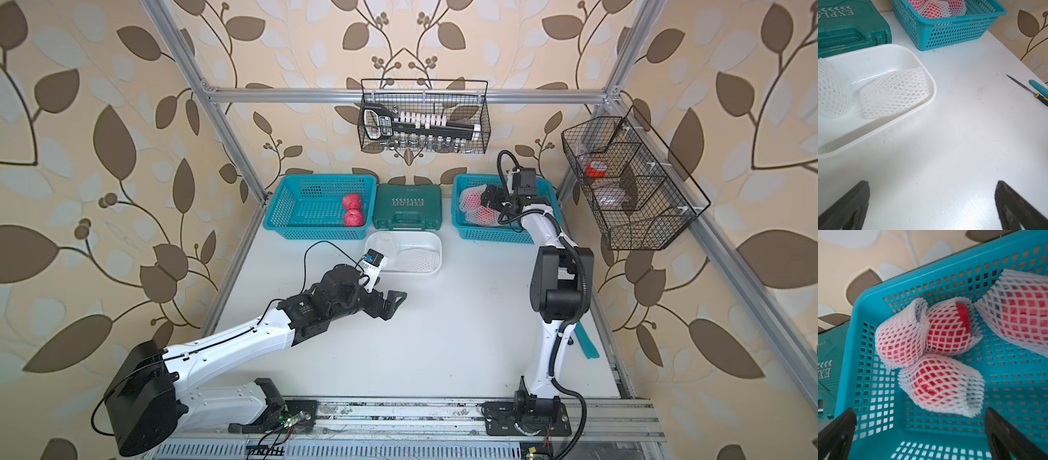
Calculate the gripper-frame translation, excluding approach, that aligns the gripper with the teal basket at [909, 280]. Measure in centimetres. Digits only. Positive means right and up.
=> (-1.3, 8.0)
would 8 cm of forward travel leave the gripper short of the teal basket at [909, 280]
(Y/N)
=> Y
